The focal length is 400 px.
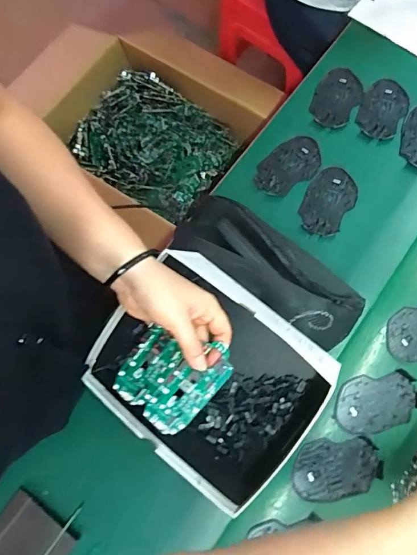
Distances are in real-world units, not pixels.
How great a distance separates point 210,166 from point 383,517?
38.65 inches

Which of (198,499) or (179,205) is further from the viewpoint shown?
(179,205)

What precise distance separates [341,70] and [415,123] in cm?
15.6

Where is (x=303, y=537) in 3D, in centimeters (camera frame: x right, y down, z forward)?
(7.7, 20.0, 30.5)

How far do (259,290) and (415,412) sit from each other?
0.27 metres

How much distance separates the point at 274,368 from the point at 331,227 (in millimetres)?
231

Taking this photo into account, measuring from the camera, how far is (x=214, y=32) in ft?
5.33

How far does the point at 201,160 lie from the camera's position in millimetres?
1144

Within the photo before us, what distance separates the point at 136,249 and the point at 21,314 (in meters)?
0.13

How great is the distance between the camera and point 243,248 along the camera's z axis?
51.2cm

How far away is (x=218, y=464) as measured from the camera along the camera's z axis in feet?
1.67

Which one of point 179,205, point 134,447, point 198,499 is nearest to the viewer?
point 198,499

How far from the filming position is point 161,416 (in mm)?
406

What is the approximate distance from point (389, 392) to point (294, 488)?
0.577 ft

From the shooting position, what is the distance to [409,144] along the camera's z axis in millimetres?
574

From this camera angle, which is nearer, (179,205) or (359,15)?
(359,15)

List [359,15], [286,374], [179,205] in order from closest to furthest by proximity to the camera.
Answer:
[286,374] < [359,15] < [179,205]

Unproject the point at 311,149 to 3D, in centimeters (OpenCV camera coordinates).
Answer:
(17.1, -20.7, 61.0)

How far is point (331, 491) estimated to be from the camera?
1.624 feet

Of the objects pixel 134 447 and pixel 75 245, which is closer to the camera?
pixel 75 245

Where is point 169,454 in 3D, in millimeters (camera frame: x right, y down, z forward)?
(-36, 200, 474)

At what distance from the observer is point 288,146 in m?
0.62

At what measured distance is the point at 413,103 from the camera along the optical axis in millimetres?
595
